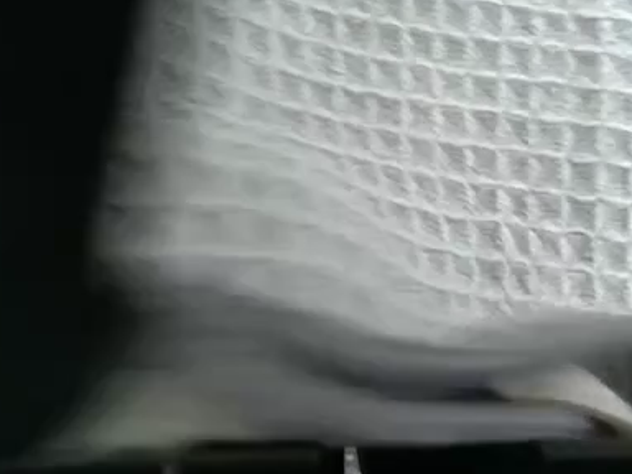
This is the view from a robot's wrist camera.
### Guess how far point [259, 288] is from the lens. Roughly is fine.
Around 12 cm.

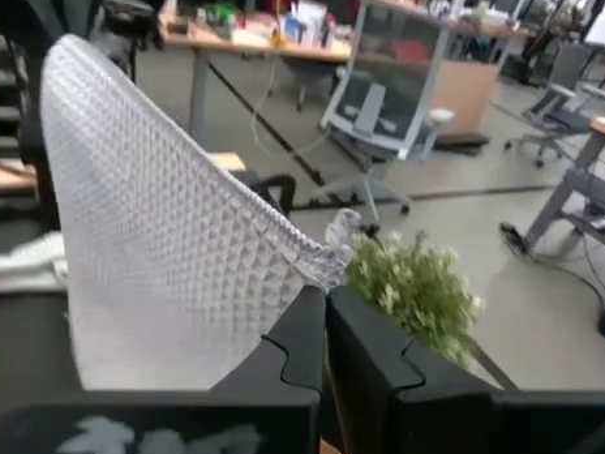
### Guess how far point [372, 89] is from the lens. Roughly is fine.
Around 222 cm.

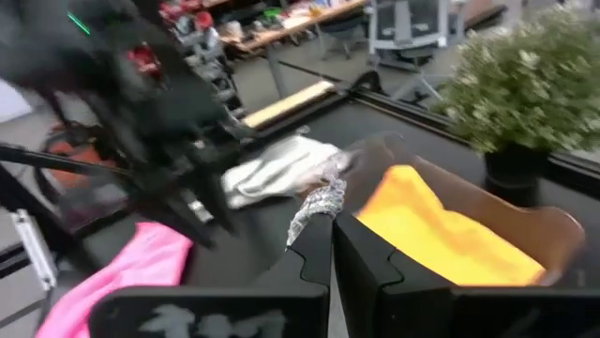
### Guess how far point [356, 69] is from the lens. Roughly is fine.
Around 323 cm.

